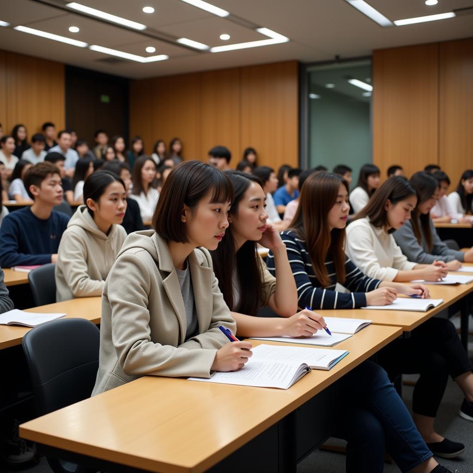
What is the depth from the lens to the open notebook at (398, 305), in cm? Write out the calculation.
Edges: (364, 307), (442, 299)
True span across the view ≈ 35.1 cm
Apparent span = sqrt((442 - 364)^2 + (307 - 299)^2) = 78 px
Focal length ≈ 560 px
Depth = focal length * true span / apparent span = 560 * 35.1 / 78 = 252.0 cm
